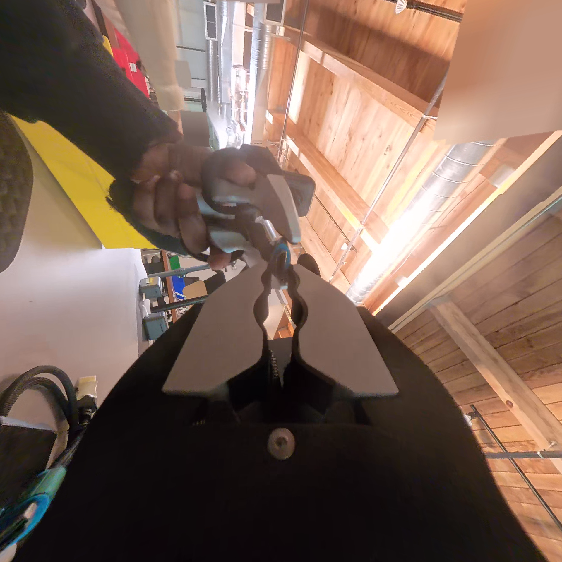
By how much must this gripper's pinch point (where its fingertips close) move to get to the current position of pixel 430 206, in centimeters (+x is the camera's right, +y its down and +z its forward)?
(115.0, -56.1, 166.5)

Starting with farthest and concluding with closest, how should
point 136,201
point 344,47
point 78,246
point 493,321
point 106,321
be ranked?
point 344,47, point 493,321, point 106,321, point 78,246, point 136,201

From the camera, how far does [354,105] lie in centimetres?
328.2

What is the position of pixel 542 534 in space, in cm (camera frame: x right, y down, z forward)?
(247.0, 239.8, 222.7)

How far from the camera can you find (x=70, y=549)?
0.037m

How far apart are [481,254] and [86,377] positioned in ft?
8.015

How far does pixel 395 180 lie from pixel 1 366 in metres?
3.431

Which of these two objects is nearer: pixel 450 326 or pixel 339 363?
pixel 339 363

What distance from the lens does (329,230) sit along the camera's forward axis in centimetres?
438.1

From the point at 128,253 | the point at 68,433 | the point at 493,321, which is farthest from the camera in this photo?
the point at 493,321

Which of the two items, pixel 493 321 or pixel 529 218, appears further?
pixel 493 321

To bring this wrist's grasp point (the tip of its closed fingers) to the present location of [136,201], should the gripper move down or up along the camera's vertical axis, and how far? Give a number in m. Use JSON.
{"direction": "up", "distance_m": 0.047}

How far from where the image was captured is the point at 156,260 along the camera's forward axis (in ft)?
8.969

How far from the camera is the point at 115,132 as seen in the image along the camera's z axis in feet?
0.588

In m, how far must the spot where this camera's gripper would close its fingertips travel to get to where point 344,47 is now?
4.524

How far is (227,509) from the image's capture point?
0.041m

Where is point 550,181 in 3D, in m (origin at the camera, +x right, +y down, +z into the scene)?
(1.579, -0.581, 1.382)

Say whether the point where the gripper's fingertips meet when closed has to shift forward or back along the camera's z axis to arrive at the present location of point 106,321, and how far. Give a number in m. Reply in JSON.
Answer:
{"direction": "forward", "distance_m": 0.280}

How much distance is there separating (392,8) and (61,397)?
13.444 ft

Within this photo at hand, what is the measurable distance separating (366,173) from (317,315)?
3.739m

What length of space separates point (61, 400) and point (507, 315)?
2976mm

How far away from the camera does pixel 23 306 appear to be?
22.4 cm

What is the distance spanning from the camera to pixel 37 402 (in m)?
0.217

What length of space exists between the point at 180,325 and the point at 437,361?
3539mm

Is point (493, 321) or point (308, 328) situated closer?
point (308, 328)

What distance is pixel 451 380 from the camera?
9.017 ft

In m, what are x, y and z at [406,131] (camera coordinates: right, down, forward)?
(1.415, -1.679, 2.654)
